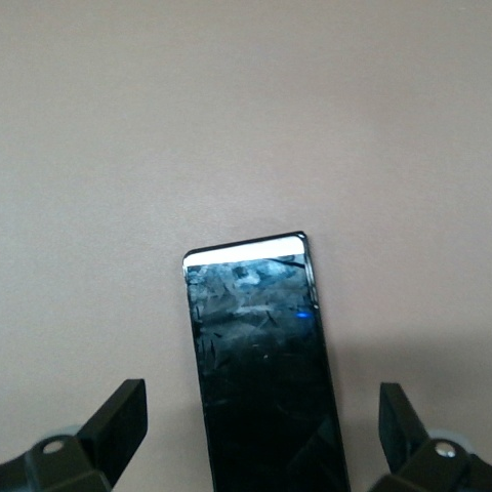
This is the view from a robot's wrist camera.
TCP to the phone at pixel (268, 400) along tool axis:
4.3 cm
